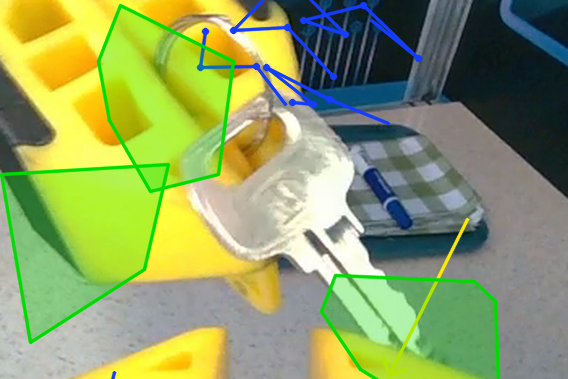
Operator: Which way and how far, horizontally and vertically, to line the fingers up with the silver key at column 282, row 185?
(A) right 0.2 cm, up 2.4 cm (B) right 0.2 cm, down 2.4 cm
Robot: (A) right 0.2 cm, up 2.4 cm
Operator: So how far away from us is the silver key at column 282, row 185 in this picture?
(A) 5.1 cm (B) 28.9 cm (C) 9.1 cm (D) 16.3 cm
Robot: (C) 9.1 cm
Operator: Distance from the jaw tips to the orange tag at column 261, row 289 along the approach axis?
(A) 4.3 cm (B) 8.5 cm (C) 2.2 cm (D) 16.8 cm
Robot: (C) 2.2 cm
